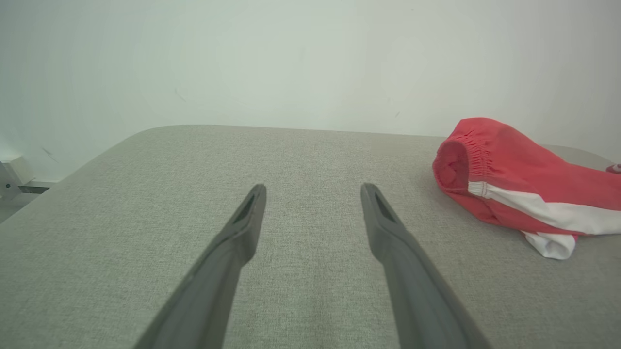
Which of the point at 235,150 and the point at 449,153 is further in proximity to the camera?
the point at 235,150

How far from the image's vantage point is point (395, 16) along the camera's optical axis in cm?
53.7

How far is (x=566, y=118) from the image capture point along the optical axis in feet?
2.18

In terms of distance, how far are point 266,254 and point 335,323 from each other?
0.08 m

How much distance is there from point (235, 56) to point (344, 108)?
1.005ft

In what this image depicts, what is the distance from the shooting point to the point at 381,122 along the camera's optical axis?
26.26 inches

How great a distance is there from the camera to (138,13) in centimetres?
51.1

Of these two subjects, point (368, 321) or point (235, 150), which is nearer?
point (368, 321)

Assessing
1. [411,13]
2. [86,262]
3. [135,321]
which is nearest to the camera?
[135,321]

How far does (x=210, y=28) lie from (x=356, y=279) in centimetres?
62.1

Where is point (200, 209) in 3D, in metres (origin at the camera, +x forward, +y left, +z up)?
(0.259, 0.122, -0.028)

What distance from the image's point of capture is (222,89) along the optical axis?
1.996ft

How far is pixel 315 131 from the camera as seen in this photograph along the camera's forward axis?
0.47 metres

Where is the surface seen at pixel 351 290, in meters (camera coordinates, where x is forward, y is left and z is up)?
(0.198, -0.035, -0.090)

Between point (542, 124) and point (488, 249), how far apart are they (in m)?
0.72

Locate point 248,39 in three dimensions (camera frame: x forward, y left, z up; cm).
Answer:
(55.2, 14.8, 34.6)

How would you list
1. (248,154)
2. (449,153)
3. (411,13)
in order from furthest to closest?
(411,13), (248,154), (449,153)

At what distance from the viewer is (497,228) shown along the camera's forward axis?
257 mm

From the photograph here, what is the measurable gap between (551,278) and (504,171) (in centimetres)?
11.1

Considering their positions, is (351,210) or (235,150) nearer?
(351,210)

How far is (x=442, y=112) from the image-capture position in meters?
0.65

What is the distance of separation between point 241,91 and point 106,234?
0.48 metres

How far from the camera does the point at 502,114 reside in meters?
0.66
